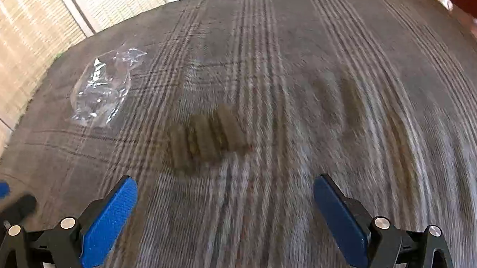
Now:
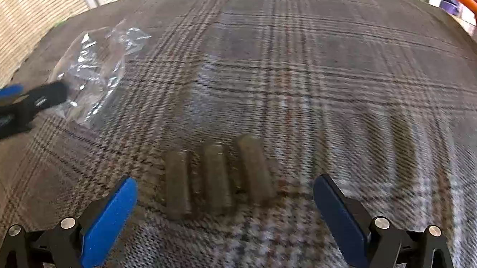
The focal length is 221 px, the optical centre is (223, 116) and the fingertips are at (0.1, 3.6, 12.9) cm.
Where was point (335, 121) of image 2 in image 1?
[291, 89]
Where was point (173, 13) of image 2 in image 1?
[162, 30]
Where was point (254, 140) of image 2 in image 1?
[230, 113]
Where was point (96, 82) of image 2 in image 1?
[110, 94]
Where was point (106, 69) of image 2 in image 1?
[116, 84]
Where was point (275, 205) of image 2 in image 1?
[249, 152]
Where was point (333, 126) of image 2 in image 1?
[290, 93]
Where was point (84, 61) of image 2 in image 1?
[98, 80]
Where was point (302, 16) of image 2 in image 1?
[266, 13]
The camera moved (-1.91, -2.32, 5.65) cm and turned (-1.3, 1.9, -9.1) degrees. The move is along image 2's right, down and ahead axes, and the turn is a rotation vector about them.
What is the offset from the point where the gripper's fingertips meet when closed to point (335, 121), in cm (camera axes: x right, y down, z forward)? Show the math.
Same point in image 1: (291, 89)
Lens distortion: too large to triangulate
Estimated depth ≈ 14.1 cm
Right of the camera ≈ 7.9 cm
Down from the camera ≈ 0.3 cm
Offset = (right, down, depth) - fingertips = (7.9, 0.3, 14.1) - (0.1, 3.6, 12.9) = (7.8, -3.3, 1.2) cm
Would the fingertips close on that exact spot? no
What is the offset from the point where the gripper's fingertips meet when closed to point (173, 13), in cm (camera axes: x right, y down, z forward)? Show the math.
Same point in image 1: (162, 30)
Lens distortion: too large to triangulate
Estimated depth ≈ 29.8 cm
Right of the camera ≈ -7.4 cm
Down from the camera ≈ -15.6 cm
Offset = (right, down, depth) - fingertips = (-7.4, -15.6, 29.8) - (0.1, 3.6, 12.9) = (-7.5, -19.2, 16.9) cm
Would the fingertips close on that exact spot? no
